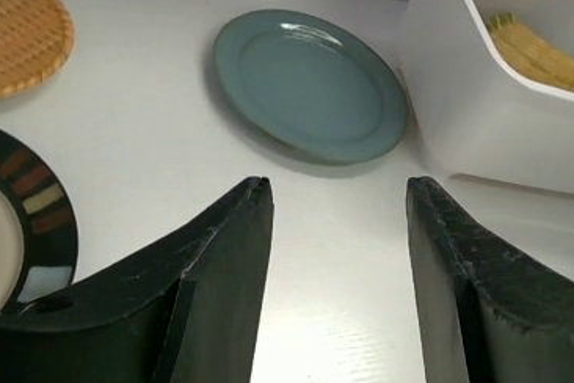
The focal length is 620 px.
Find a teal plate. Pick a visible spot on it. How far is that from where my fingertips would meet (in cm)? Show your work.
Where the fingertips would meet: pixel (336, 187), depth ≈ 14.9 cm
Teal plate: pixel (295, 72), depth ≈ 65.9 cm
Forward = object depth - fingertip depth = 65.9 - 14.9 = 51.0 cm
Right of the fingertips ≈ -6.3 cm
Down from the fingertips ≈ -6.7 cm
Total distance = √(forward² + right² + down²) = √(51.0² + (-6.3)² + (-6.7)²) = 51.8 cm
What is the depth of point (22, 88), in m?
0.475
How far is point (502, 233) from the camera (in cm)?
63.9
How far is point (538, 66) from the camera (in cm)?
74.3
